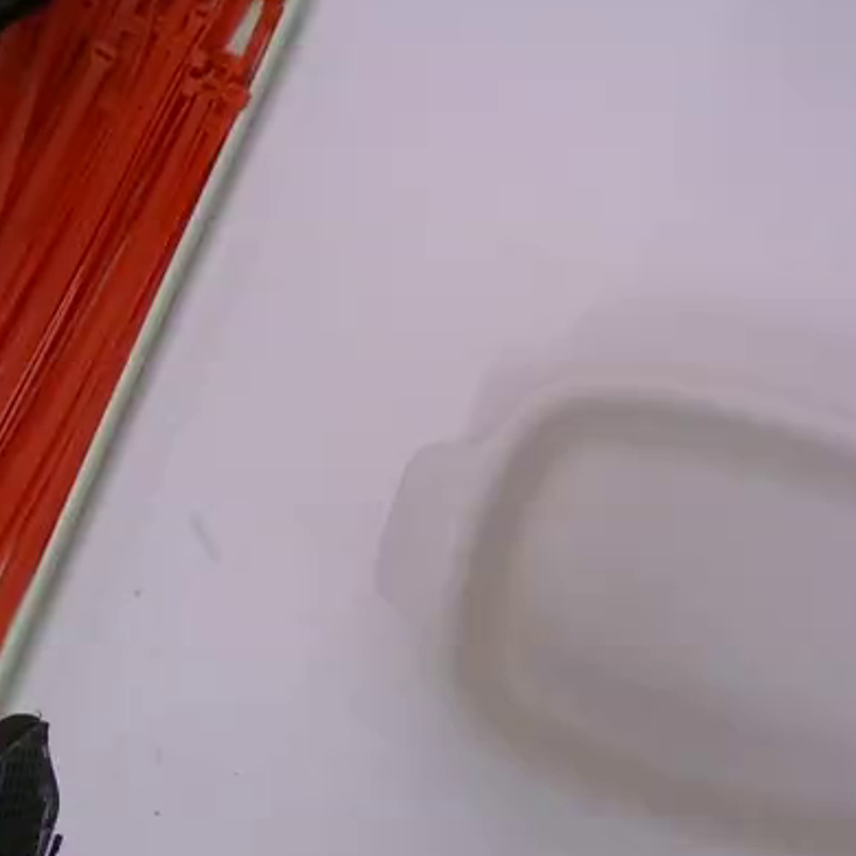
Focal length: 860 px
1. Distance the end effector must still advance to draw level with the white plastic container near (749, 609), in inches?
Approx. 7.2 inches.
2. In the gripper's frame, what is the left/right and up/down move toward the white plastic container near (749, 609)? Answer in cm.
You'd move 10.1 centimeters right and 11.7 centimeters down.
